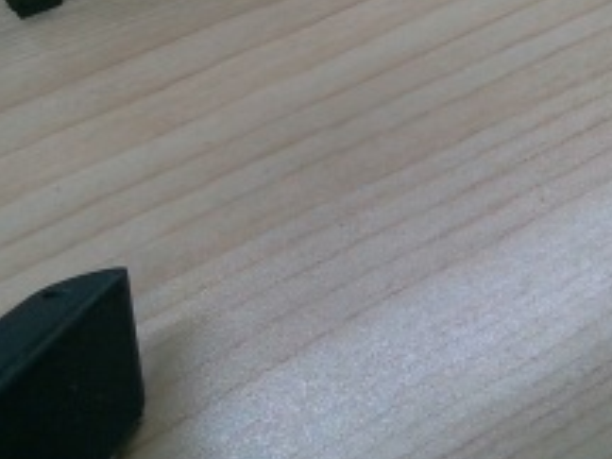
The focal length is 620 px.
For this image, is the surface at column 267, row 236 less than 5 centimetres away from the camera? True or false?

False.

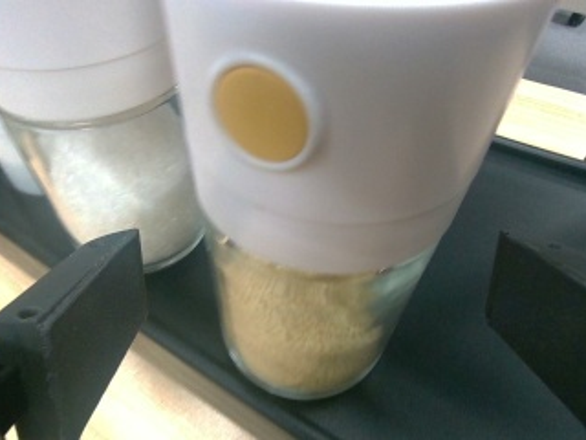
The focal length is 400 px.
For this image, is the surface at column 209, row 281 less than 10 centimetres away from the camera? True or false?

False.

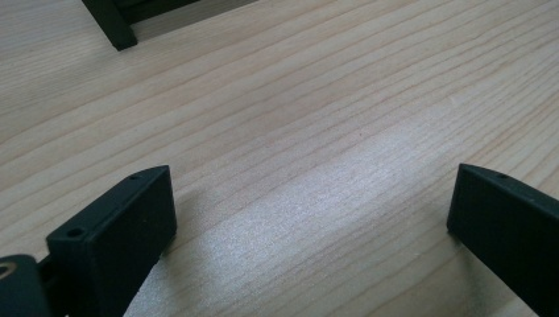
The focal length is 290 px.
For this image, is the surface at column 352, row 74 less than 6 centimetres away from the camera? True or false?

False.

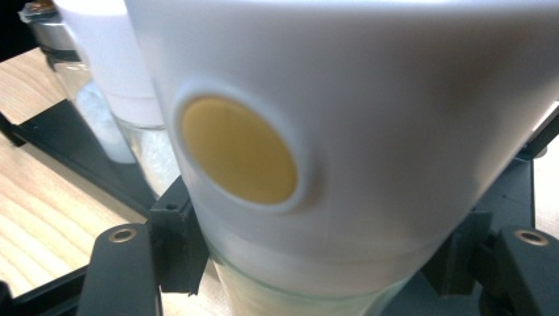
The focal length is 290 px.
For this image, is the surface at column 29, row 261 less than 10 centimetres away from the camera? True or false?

False.

